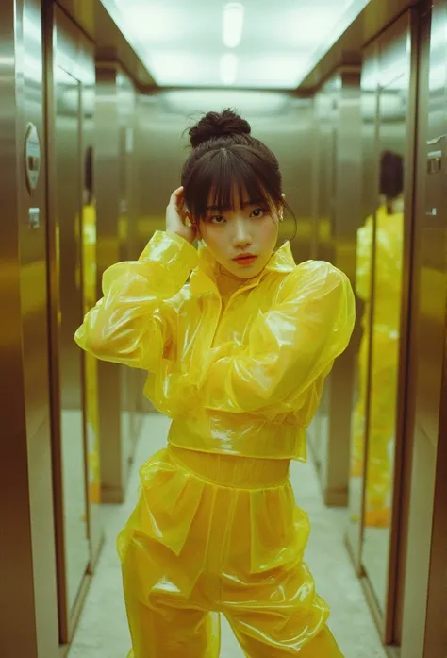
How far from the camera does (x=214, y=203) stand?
1.65 metres

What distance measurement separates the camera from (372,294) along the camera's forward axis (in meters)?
2.97

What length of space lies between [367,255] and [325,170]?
2.43 ft

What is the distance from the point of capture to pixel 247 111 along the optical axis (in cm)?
394

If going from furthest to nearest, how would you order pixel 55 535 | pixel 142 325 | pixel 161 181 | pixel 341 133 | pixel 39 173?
pixel 161 181 > pixel 341 133 > pixel 55 535 > pixel 39 173 > pixel 142 325

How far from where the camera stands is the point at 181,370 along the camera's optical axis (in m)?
1.74

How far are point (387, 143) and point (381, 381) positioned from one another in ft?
2.92

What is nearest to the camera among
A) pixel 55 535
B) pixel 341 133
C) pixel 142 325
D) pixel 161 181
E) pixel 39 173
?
pixel 142 325

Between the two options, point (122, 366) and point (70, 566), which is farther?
point (122, 366)

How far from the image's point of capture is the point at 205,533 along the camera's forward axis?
5.68ft

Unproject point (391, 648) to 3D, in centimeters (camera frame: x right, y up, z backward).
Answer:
(55, -105, -261)

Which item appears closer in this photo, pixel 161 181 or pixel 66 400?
pixel 66 400

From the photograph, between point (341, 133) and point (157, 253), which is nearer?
point (157, 253)

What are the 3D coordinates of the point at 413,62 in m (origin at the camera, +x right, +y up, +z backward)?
(0.57, 0.80, -2.38)

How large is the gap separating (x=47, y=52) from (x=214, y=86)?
1.86m

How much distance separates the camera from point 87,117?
2.91m

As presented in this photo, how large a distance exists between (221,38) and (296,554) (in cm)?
207

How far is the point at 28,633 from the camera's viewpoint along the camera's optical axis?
2049 mm

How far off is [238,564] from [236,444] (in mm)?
266

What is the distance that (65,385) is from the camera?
268cm

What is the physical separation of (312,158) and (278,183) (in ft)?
8.14

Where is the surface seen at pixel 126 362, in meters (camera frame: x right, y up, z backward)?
(-0.21, -0.07, -1.69)

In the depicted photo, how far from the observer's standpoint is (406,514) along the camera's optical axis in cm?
253
